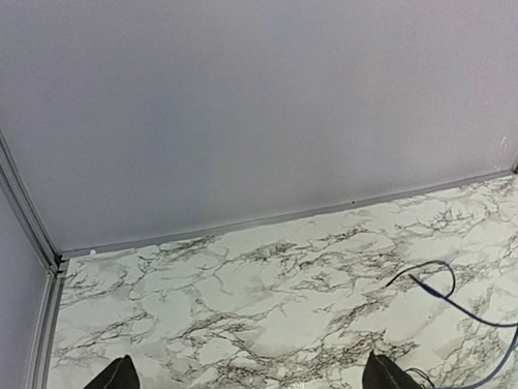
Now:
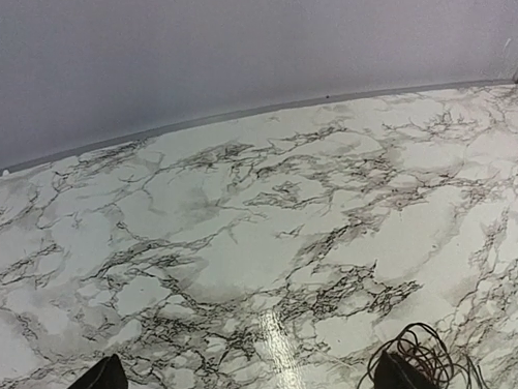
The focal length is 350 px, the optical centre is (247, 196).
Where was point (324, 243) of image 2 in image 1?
[348, 316]
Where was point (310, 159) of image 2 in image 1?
[339, 255]
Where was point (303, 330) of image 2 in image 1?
[333, 375]
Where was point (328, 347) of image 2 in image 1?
[350, 386]
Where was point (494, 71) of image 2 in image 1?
[493, 166]
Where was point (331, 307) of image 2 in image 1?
[352, 360]
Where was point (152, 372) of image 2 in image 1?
out of view
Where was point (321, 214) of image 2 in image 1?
[346, 296]
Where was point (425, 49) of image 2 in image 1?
[431, 158]
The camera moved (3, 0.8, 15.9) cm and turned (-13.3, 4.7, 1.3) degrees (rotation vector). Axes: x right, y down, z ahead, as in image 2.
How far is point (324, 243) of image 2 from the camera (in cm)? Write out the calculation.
In image 1: (348, 316)
Lens distortion: too large to triangulate
Depth ~ 36.8 cm
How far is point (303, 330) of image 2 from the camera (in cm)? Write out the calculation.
In image 1: (333, 375)
Lens distortion: too large to triangulate
Depth ~ 30.8 cm
